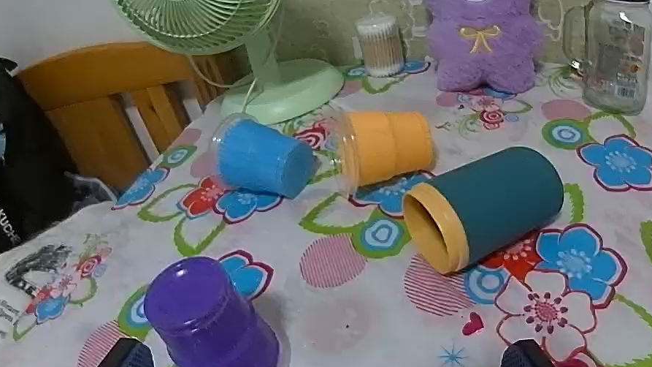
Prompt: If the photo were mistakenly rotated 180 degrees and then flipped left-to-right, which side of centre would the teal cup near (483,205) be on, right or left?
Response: right

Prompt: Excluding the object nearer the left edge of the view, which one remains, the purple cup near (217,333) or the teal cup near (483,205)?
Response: the teal cup

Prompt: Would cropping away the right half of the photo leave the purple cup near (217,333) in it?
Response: yes

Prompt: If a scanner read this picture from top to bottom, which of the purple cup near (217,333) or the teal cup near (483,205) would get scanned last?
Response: the purple cup

